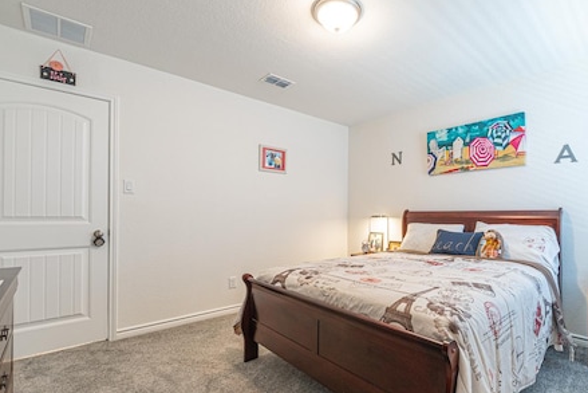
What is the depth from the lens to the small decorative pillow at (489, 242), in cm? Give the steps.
Edges: (490, 229), (490, 259)
Physical span across the line of sight ~ 26.3 cm
Span in the image = 259 - 229 = 30 px
Focal length ~ 330 px
Distance from the camera = focal length * physical span / span in the image = 330 * 26.3 / 30 = 289.3 cm
